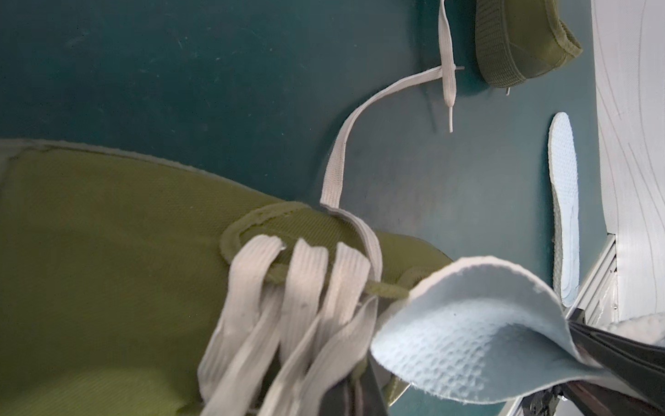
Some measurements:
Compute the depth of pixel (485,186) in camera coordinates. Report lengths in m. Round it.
~0.29 m
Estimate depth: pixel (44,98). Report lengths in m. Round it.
~0.12 m
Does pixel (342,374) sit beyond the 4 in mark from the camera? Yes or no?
no
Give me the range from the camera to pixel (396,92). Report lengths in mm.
~219 mm
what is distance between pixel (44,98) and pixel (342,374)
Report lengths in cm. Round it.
~14 cm
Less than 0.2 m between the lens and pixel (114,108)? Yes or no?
yes
